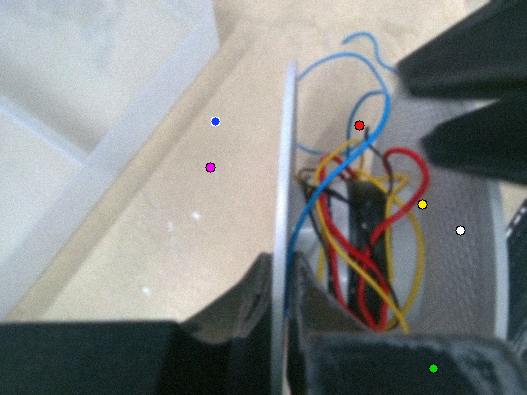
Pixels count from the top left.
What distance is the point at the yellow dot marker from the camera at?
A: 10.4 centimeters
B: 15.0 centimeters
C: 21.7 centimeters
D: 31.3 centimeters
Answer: B
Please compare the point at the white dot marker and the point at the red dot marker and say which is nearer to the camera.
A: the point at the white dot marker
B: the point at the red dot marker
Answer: A
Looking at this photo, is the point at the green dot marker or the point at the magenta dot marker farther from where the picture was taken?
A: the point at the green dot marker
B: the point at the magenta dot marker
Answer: B
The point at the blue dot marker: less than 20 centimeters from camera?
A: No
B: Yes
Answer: A
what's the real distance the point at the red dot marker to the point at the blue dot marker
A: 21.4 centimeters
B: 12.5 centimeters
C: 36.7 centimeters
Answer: B
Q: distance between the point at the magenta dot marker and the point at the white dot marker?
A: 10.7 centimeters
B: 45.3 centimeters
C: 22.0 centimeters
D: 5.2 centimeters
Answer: C
